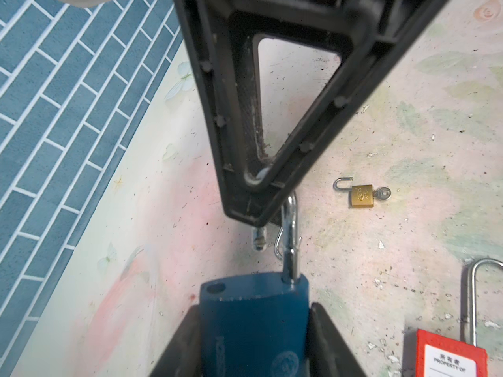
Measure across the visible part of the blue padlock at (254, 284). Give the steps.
True span ~ 3.6 cm
Edge pixels: (202, 284), (308, 284)
Apparent span = 308 - 202 = 106 px
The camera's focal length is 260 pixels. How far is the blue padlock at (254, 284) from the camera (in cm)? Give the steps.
Distance from the camera = focal length * true span / apparent span = 260 * 3.6 / 106 = 8.8 cm
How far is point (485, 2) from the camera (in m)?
0.299
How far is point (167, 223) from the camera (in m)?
0.406
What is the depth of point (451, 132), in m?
0.256
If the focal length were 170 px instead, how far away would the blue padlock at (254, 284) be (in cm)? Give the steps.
Distance from the camera = focal length * true span / apparent span = 170 * 3.6 / 106 = 5.8 cm
